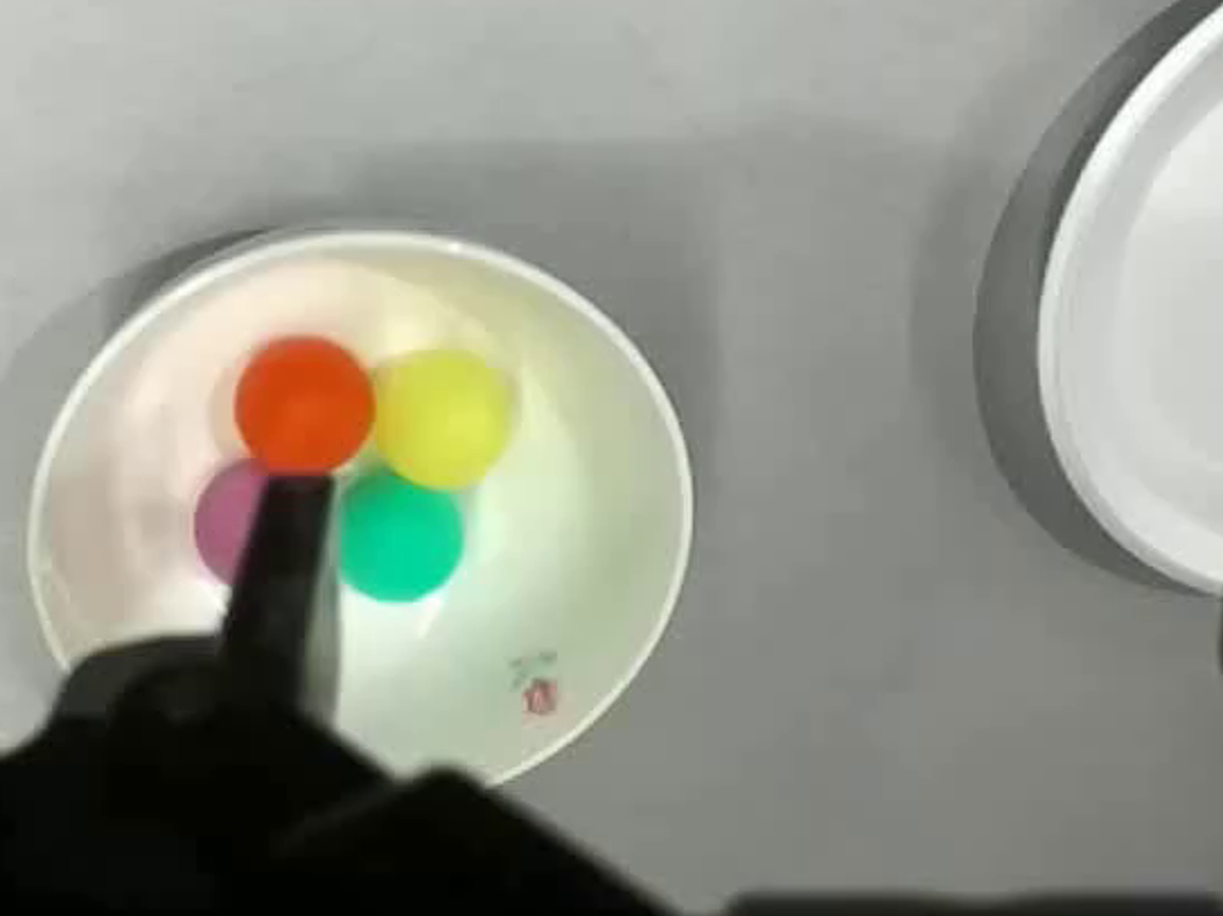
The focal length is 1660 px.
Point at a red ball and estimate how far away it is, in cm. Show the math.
Pixel: (308, 404)
Endpoints: (233, 406), (375, 406)
Apparent size = 375 - 233 = 142 px
Physical size: about 3.9 cm
Distance from the camera = focal length * physical size / apparent size = 1660 * 3.9 / 142 = 45.6 cm
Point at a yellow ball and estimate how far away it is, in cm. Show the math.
Pixel: (443, 418)
Endpoints: (437, 490), (448, 348)
Apparent size = sqrt((448 - 437)^2 + (490 - 348)^2) = 142 px
Physical size: about 4.0 cm
Distance from the camera = focal length * physical size / apparent size = 1660 * 4.0 / 142 = 46.8 cm
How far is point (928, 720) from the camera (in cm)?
58.4
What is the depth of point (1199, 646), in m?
0.587
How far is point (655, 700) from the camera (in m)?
0.564
